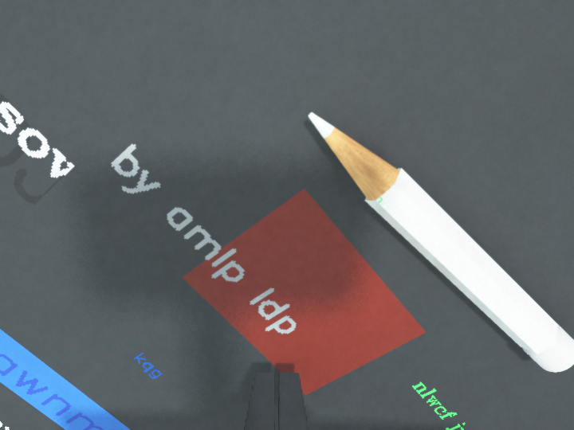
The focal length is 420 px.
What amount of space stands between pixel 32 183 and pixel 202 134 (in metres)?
0.05

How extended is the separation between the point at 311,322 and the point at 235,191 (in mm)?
45

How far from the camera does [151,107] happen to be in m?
0.10

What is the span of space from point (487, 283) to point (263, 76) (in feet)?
0.23

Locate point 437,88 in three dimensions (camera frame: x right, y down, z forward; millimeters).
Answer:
(33, -27, 92)

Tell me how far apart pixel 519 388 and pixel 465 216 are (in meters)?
0.06

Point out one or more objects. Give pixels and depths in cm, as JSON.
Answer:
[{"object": "pencil", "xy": [452, 251], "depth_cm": 9.7}]

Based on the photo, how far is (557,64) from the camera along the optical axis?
0.09 meters

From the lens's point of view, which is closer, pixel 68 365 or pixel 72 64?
pixel 72 64

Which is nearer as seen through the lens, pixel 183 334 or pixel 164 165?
pixel 164 165

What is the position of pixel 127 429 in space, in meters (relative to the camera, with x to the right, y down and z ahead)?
(-0.056, 0.075, 0.149)

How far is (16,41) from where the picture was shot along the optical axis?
3.74 inches

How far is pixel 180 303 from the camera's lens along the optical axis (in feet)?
0.40

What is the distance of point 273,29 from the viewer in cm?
9.0

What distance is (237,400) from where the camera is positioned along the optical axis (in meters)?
0.14

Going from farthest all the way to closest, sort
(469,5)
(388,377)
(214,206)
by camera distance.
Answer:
(388,377) > (214,206) > (469,5)

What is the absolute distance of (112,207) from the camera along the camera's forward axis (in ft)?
0.36

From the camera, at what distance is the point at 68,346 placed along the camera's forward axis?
5.27 inches
